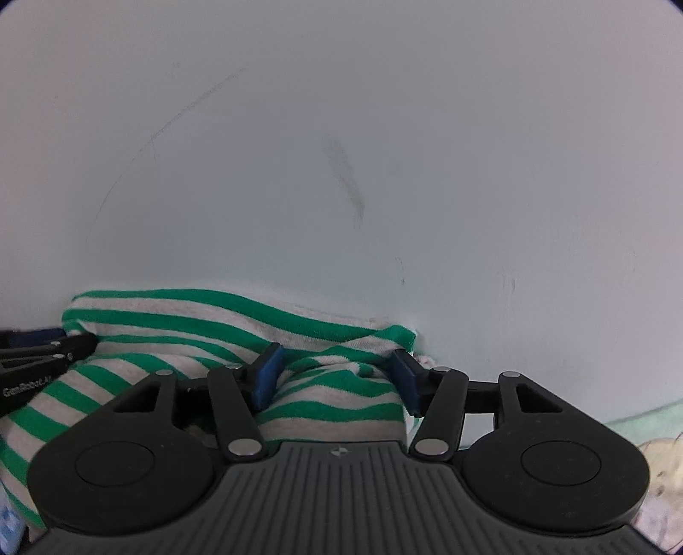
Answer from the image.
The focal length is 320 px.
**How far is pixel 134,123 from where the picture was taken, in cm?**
approximately 18.5 cm

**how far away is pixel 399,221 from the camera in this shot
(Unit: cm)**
approximately 20.1 cm

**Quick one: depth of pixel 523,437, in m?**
approximately 0.058 m

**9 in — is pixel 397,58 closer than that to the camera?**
yes

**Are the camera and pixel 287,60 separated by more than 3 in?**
yes

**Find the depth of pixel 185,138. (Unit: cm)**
approximately 18.9 cm

